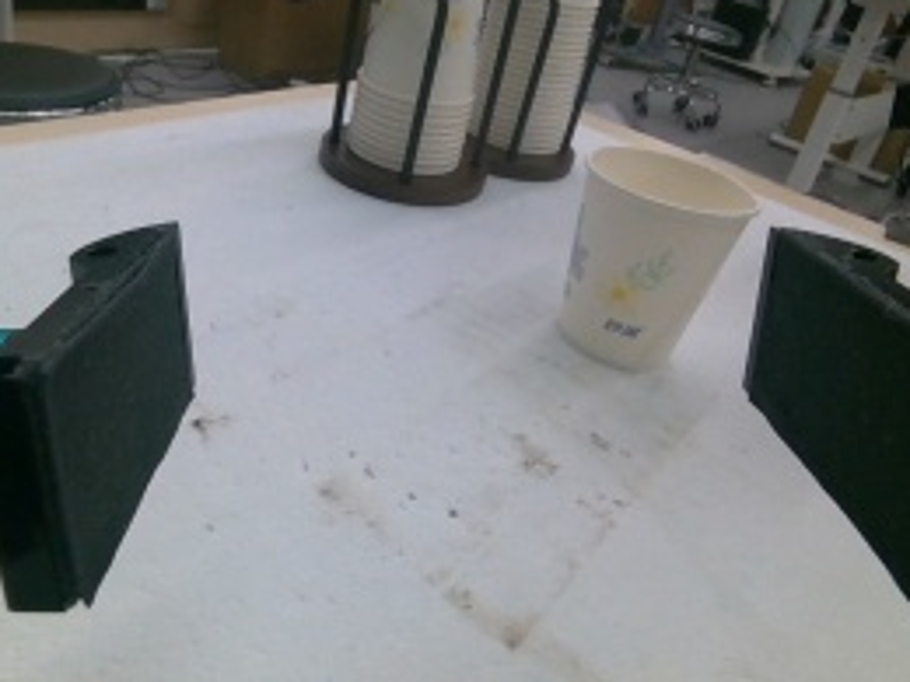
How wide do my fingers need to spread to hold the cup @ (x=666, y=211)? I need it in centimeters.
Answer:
5.7 cm
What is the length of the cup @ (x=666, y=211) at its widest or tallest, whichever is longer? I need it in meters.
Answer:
0.096 m
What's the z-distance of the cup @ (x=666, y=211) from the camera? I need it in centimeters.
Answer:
28.7 cm
